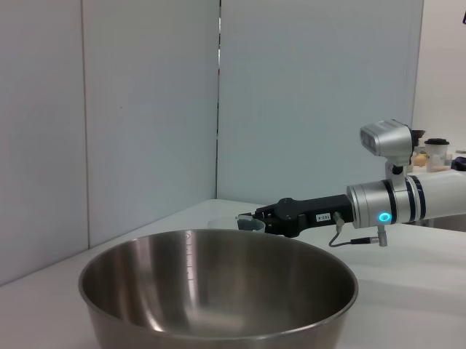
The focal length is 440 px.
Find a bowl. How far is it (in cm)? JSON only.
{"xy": [209, 289], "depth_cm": 46.6}
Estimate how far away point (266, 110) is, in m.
0.980
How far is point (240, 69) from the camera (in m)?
0.998
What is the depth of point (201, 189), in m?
0.968
